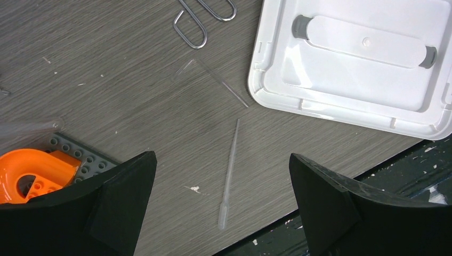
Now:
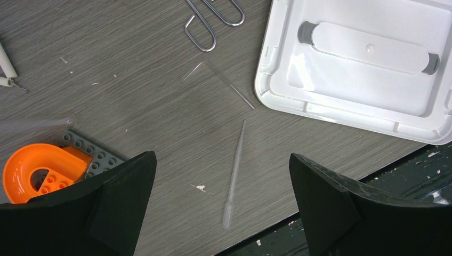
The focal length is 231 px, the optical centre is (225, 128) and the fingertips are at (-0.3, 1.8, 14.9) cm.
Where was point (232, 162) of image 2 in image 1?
[227, 162]
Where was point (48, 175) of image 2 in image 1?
[35, 181]
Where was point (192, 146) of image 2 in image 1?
[185, 147]
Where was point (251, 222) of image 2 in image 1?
[247, 222]
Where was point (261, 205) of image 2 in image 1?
[257, 204]
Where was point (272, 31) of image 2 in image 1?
[265, 25]
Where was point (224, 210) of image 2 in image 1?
[220, 211]
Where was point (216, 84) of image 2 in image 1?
[208, 82]
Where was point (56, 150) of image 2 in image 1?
[43, 155]
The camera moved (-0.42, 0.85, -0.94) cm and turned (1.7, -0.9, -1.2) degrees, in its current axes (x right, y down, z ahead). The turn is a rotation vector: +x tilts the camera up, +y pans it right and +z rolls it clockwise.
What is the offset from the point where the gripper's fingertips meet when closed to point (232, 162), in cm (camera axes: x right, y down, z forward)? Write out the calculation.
Match in image 1: (227, 162)
Lens distortion: small
Corrected for the turn = (227, 162) rotated by (-1.7, 0.9, 1.2) degrees = (230, 169)
Shift in y = 169 - 162 = 7 px, too small to triangulate
Estimated depth ≈ 32.1 cm
Right of the camera = (x - centre x) × depth / focal length = (232 - 225) × 32.1 / 231 = 1.0 cm
Down from the camera = (y - centre y) × depth / focal length = (162 - 128) × 32.1 / 231 = 4.7 cm
Offset = (right, down, depth) - fingertips = (1.0, 4.7, 32.1) - (-0.3, 1.8, 14.9) = (1.3, 2.9, 17.2) cm
Is that point where the fingertips would close? no
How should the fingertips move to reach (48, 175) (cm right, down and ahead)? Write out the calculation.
Match in image 1: (35, 181)
Lens distortion: small
Corrected for the turn = (35, 181) rotated by (-1.7, 0.9, 1.2) degrees = (39, 184)
Shift in x = 39 - 48 = -9 px, too small to triangulate
Estimated depth ≈ 28.0 cm
Right of the camera ≈ -21.8 cm
Down from the camera ≈ 5.7 cm
Offset = (right, down, depth) - fingertips = (-21.8, 5.7, 28.0) - (-0.3, 1.8, 14.9) = (-21.5, 3.9, 13.1) cm
Is that point where the fingertips would close? no
